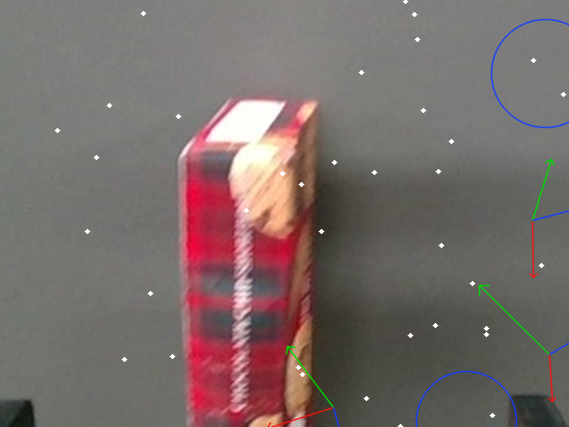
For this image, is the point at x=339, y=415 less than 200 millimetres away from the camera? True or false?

false

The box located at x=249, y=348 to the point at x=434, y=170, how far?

126 millimetres

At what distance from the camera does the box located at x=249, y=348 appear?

326 millimetres

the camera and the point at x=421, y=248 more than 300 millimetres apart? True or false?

true

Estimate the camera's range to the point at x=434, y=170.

384 millimetres

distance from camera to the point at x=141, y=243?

415 millimetres

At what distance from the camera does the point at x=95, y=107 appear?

393 millimetres

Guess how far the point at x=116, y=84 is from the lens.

388 millimetres

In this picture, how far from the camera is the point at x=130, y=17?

376 millimetres

